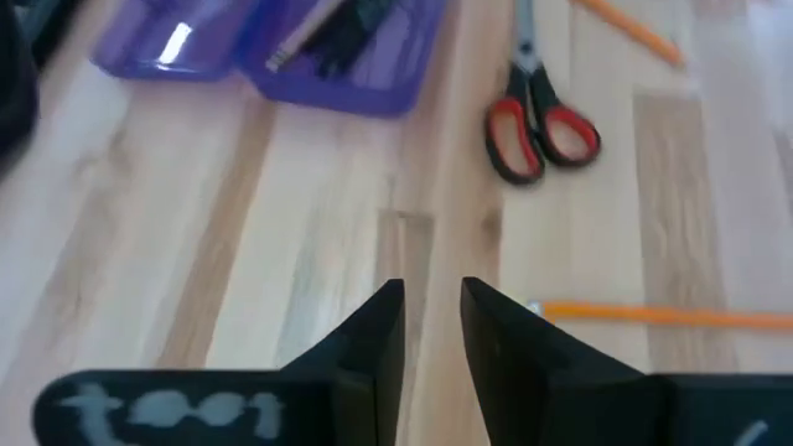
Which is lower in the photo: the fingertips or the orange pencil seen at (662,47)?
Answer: the fingertips
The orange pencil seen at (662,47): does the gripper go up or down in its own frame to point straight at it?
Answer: up
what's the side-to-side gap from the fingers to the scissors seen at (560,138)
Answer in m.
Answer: 0.102 m right
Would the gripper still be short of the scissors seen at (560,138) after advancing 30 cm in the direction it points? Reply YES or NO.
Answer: NO
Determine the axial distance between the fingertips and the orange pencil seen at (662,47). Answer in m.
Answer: 0.233 m
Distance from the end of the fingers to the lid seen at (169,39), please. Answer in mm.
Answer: 369 mm
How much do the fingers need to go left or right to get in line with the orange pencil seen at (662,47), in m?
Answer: 0.188 m right
